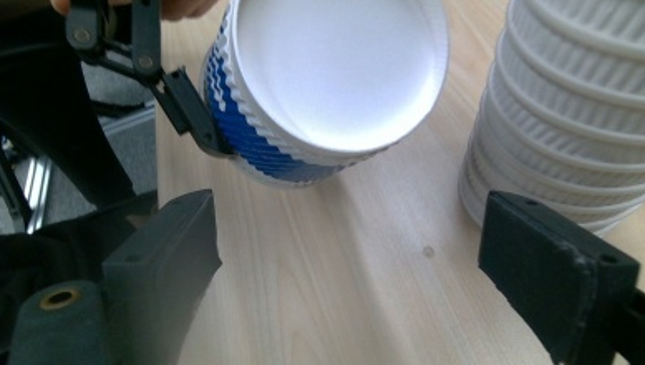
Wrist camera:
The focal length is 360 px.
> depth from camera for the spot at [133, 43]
Approx. 133mm.
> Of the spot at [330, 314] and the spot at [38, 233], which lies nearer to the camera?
The spot at [330, 314].
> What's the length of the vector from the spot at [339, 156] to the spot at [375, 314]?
Approx. 114mm.
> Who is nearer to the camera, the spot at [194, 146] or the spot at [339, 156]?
The spot at [339, 156].
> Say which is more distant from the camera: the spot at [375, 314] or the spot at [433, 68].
The spot at [375, 314].
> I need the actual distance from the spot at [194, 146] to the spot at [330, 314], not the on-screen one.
Approx. 157mm.
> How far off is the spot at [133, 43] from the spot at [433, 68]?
Approx. 108mm.
